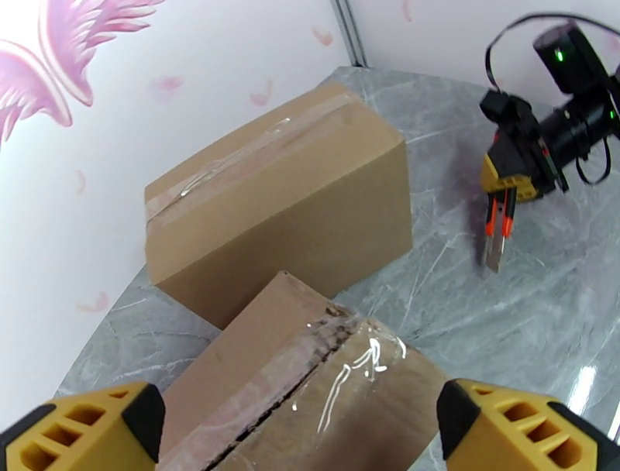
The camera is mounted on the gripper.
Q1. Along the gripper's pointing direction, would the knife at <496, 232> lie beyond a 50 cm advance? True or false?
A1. False

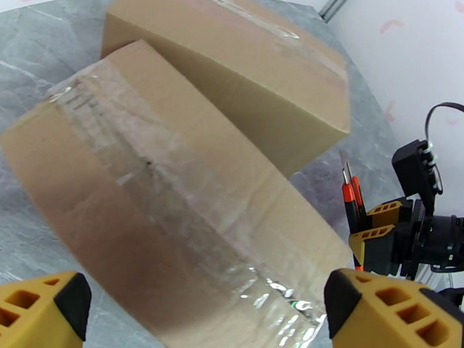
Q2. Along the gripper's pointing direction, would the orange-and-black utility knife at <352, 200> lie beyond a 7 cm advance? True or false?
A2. True

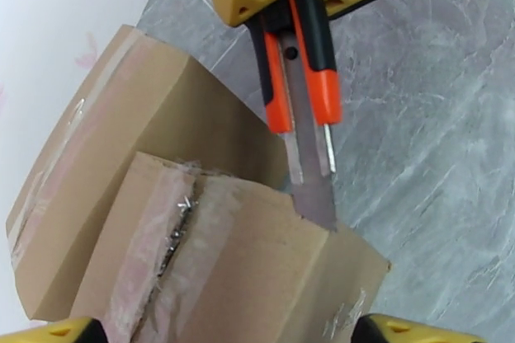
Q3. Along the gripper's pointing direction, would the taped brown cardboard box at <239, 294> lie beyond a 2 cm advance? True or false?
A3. True

